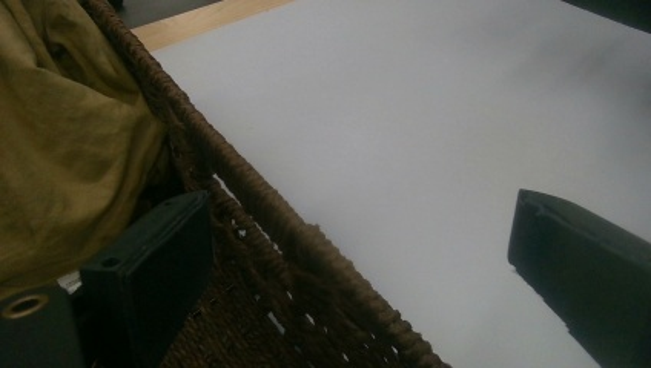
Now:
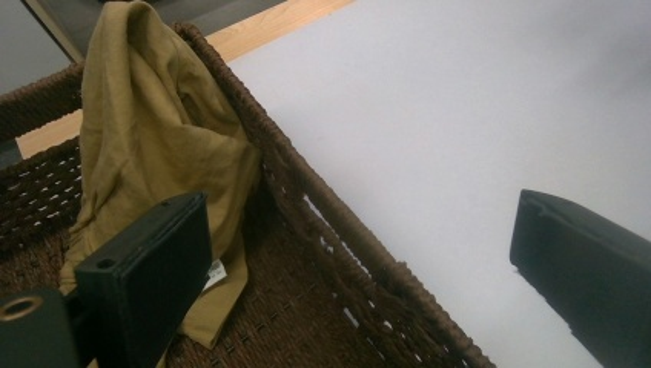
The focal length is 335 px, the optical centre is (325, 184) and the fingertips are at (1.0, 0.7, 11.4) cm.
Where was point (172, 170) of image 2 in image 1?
[29, 133]
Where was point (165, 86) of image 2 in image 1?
[16, 20]
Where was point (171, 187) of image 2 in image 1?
[28, 156]
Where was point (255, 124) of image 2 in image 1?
[155, 90]
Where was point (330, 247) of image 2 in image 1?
[243, 231]
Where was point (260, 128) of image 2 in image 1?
[160, 92]
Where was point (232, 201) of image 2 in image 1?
[122, 180]
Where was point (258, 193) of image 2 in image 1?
[168, 181]
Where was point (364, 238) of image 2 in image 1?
[278, 209]
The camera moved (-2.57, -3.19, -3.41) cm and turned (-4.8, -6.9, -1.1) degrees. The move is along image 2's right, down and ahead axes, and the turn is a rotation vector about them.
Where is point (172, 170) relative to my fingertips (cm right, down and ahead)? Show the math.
Match in image 1: (29, 133)
Lens distortion: small
Corrected for the turn = (29, 133) rotated by (4.8, 6.9, 1.1) degrees = (91, 105)
Shift in x = 91 - 172 = -81 px
Pixels from centre = 91 - 325 = -234 px
Depth = (focal length * move right - pixels from centre * move ahead) / shift = (335 * (-2.57) - (-234) * (-3.41)) / (-81) = (-860.95 - 797.94) / (-81) = -1658.89 / (-81) = 20.5 cm
Right of the camera = (x - centre x) * depth / focal length = (172 - 325) * 20.5 / 335 = -9.4 cm
Down from the camera = (y - centre y) * depth / focal length = (170 - 184) * 20.5 / 335 = -0.9 cm
From the fingertips = (right, down, depth) - fingertips = (-9.4, -0.9, 20.5) - (1.0, 0.7, 11.4) = (-10.4, -1.6, 9.1) cm
Between the fingers? no
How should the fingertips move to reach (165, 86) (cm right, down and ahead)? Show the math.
Match in image 1: (16, 20)
Lens distortion: small
Corrected for the turn = (16, 20) rotated by (4.8, 6.9, 1.1) degrees = (75, -4)
Shift in x = 75 - 165 = -90 px
Pixels from centre = 75 - 325 = -250 px
Depth = (focal length * move right - pixels from centre * move ahead) / shift = (335 * (-2.57) - (-250) * (-3.41)) / (-90) = (-860.95 - 852.5) / (-90) = -1713.45 / (-90) = 19.0 cm
Right of the camera = (x - centre x) * depth / focal length = (165 - 325) * 19.0 / 335 = -9.1 cm
Down from the camera = (y - centre y) * depth / focal length = (86 - 184) * 19.0 / 335 = -5.6 cm
From the fingertips = (right, down, depth) - fingertips = (-9.1, -5.6, 19.0) - (1.0, 0.7, 11.4) = (-10.1, -6.3, 7.6) cm
Between the fingers? no
